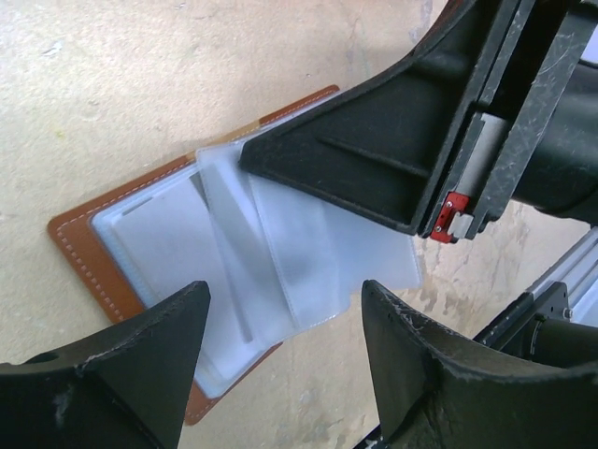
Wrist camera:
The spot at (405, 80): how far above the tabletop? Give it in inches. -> 3.0
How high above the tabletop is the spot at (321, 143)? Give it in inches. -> 2.0
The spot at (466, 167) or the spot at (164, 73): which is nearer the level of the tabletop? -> spot at (164, 73)
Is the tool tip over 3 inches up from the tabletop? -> no
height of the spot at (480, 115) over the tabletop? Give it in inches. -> 3.7
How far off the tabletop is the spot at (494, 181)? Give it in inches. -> 3.9
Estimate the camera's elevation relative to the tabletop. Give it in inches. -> 6.2
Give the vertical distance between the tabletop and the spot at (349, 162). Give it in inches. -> 2.3
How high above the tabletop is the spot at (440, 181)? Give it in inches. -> 3.3
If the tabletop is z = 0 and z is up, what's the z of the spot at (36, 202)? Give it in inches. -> 0.0
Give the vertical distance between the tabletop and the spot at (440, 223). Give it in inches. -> 3.2
